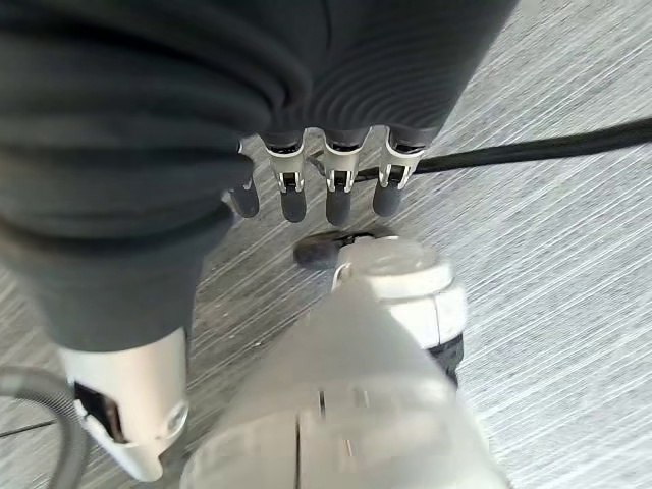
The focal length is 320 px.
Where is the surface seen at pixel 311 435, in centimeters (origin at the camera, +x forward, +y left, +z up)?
(12.6, -0.1, -6.8)

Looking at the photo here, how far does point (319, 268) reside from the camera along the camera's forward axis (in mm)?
577

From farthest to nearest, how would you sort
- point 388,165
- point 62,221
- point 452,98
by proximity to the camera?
point 388,165 → point 452,98 → point 62,221

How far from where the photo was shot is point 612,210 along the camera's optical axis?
55.0cm

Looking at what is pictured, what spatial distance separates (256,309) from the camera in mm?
606

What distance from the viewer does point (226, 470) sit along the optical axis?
11.9 cm

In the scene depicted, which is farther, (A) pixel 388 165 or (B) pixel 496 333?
(B) pixel 496 333

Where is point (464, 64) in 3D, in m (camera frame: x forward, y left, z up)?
(0.075, -0.036, 0.046)

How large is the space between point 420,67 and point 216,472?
5.65 inches

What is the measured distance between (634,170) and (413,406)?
673 mm

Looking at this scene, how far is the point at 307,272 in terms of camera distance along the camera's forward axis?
1.927 feet

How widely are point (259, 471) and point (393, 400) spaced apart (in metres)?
0.062

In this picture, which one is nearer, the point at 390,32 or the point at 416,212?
the point at 390,32

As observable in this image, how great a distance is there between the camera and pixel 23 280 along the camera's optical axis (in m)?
0.048

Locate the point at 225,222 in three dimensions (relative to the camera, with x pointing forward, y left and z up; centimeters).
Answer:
(6.7, 1.8, 0.8)

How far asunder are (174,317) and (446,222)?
592 mm

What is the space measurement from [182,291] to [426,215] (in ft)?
1.899

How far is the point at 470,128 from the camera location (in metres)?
0.547

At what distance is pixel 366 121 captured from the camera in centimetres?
9.2

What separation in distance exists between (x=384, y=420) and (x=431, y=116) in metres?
0.113

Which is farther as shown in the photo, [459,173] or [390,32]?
[459,173]

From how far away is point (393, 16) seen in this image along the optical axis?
0.059 m

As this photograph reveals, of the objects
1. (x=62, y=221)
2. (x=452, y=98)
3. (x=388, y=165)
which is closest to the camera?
(x=62, y=221)
